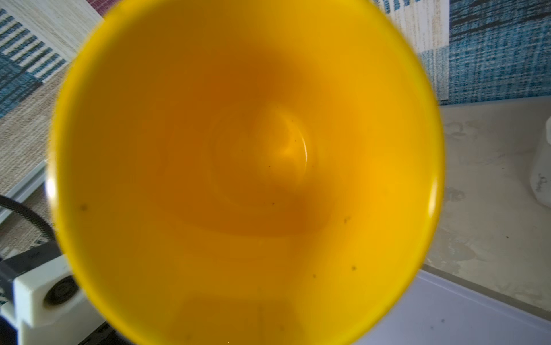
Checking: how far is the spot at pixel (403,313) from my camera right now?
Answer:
From the viewpoint of this photo, the spot at pixel (403,313) is 26.3 cm away.
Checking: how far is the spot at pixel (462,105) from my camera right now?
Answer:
From the viewpoint of this photo, the spot at pixel (462,105) is 38.4 cm away.
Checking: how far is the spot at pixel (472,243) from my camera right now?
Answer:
From the viewpoint of this photo, the spot at pixel (472,243) is 26.4 cm away.
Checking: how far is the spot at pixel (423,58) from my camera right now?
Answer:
From the viewpoint of this photo, the spot at pixel (423,58) is 37.9 cm away.
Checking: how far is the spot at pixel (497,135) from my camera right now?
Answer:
From the viewpoint of this photo, the spot at pixel (497,135) is 31.7 cm away.
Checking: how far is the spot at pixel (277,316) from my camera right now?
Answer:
From the viewpoint of this photo, the spot at pixel (277,316) is 6.5 cm away.
